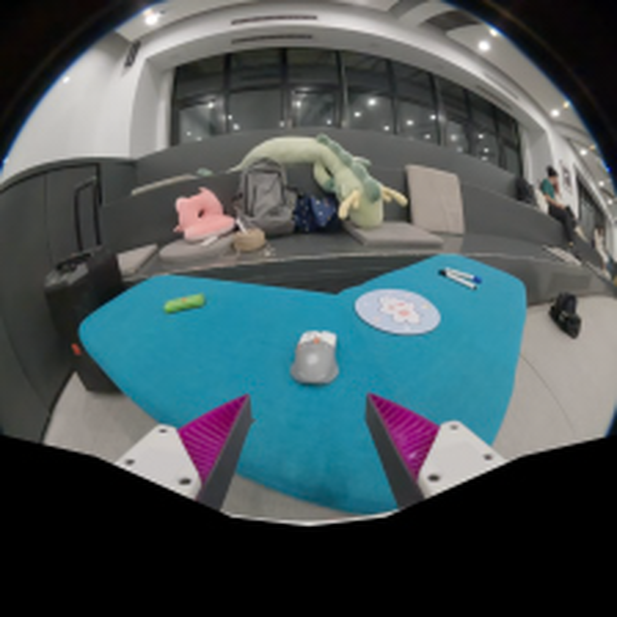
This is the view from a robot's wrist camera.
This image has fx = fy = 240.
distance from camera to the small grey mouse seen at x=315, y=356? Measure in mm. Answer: 346 millimeters, roughly.
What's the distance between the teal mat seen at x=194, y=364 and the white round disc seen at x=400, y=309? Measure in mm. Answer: Around 441 millimeters, point to point.
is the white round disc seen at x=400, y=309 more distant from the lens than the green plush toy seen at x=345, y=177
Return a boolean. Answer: false
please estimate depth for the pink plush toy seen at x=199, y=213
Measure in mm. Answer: It's roughly 1198 millimeters from the lens.
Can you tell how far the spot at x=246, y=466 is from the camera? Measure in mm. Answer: Depth: 228 millimeters.
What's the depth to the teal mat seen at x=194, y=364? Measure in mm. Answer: 386 millimeters.
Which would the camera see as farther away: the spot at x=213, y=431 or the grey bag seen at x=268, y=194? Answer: The grey bag seen at x=268, y=194 lies farther out.
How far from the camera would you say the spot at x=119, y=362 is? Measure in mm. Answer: Approximately 376 millimeters.
